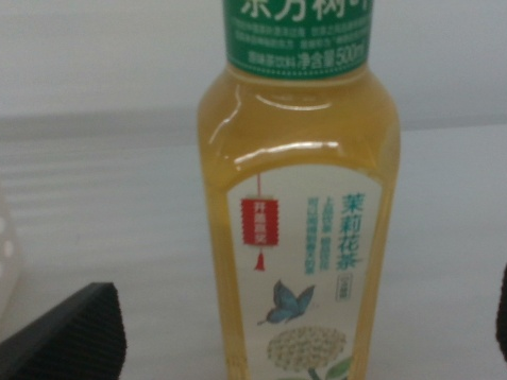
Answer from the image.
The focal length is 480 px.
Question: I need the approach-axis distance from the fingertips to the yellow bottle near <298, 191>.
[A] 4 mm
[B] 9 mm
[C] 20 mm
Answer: [C]

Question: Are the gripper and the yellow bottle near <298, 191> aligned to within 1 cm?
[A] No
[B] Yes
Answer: [A]

